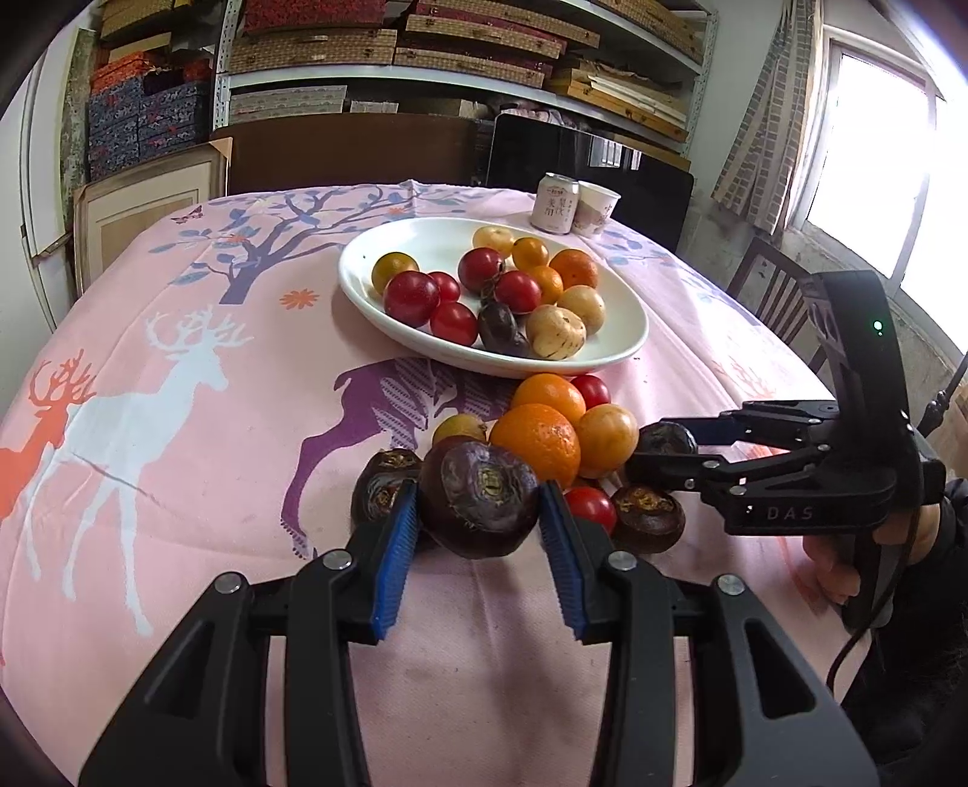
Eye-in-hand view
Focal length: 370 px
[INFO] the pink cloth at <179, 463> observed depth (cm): 14.4
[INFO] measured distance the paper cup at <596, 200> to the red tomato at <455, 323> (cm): 42.8
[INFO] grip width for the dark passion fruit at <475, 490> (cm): 4.0
